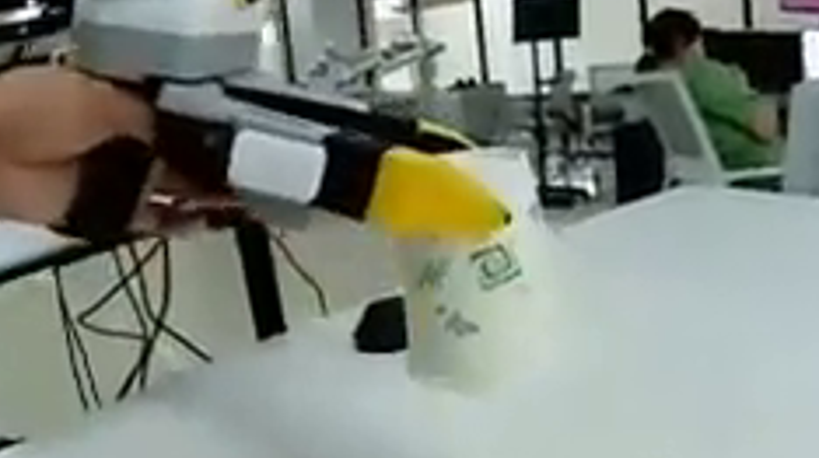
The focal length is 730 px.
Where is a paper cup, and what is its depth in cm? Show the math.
Position in the image: (484, 298)
Edges: (401, 275), (552, 266)
Span in pixels = √((552 − 401)² + (275 − 266)²) = 151 px
Physical span ≈ 5.8 cm
Distance = focal length × physical span ÷ span in pixels = 730 × 5.8 ÷ 151 = 28.0 cm
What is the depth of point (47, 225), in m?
0.282
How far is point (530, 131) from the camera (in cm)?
528.1
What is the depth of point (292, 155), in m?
0.246
